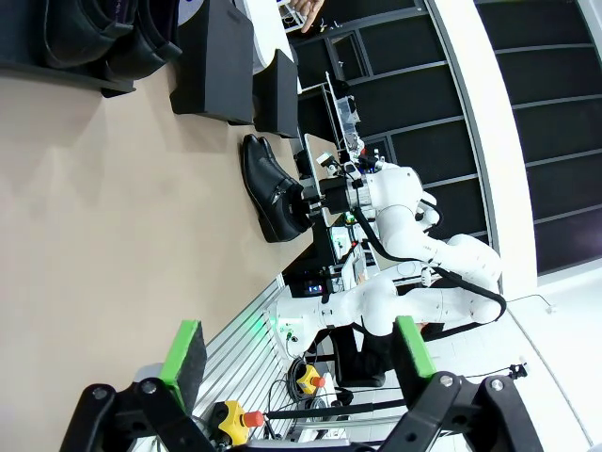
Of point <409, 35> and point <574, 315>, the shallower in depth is point <574, 315>.
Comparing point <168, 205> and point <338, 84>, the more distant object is point <338, 84>.
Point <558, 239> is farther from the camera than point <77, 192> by three hundred forty-four centimetres.
